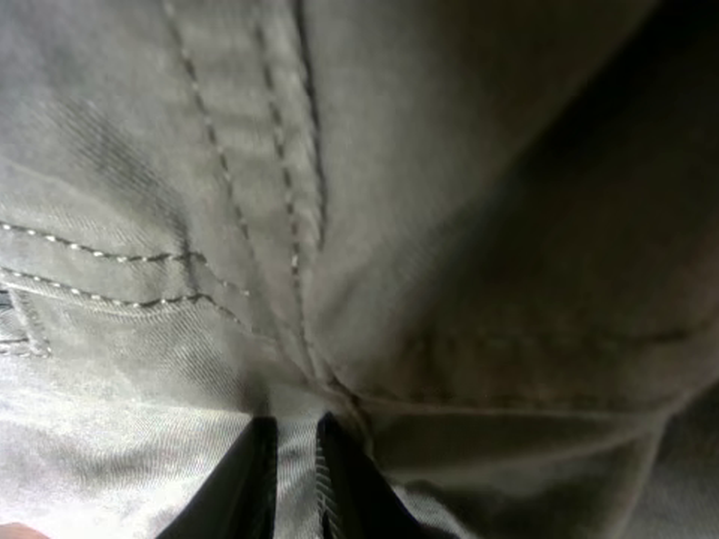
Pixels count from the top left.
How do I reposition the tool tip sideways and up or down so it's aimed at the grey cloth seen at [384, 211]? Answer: right 1.3 centimeters / up 4.9 centimeters
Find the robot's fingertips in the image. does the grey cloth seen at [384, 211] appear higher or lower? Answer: higher
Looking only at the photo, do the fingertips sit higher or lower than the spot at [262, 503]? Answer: higher
